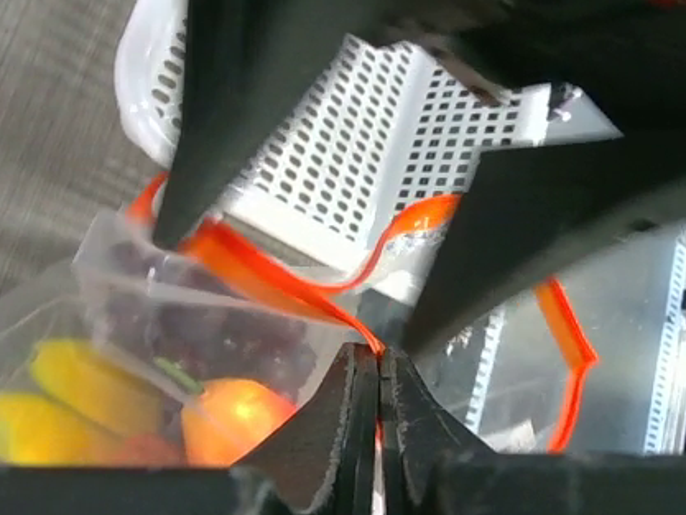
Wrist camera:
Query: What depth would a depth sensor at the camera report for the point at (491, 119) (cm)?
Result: roughly 45.2cm
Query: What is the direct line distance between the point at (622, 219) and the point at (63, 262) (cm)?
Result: roughly 27.9cm
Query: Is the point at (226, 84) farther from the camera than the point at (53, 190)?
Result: no
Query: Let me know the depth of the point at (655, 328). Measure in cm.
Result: roughly 79.8cm
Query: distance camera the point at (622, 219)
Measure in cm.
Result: roughly 16.4cm
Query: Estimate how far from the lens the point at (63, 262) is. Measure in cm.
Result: roughly 34.1cm
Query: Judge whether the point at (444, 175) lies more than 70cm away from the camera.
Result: no
